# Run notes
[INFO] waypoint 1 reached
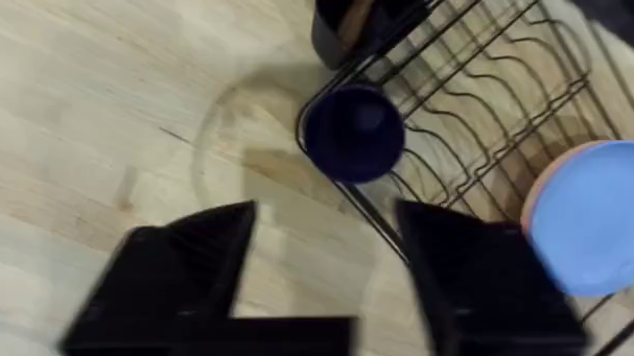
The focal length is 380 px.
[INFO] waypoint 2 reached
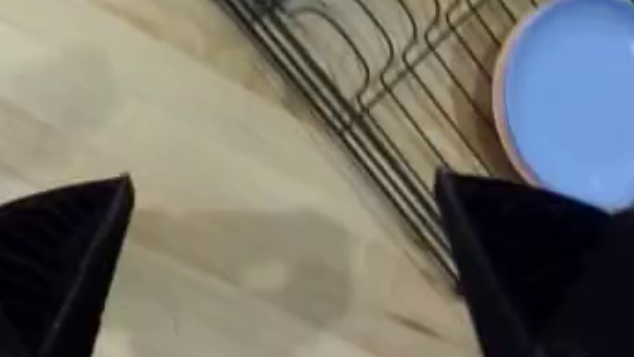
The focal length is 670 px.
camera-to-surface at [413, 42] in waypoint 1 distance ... 39.3 centimeters
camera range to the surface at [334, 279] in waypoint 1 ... 43.0 centimeters
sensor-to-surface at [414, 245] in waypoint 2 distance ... 55.0 centimeters
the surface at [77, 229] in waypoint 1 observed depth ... 37.4 centimeters
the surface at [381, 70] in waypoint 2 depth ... 54.8 centimeters
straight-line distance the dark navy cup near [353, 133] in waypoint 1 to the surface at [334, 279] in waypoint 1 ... 17.1 centimeters
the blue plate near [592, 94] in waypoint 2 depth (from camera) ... 57.7 centimeters
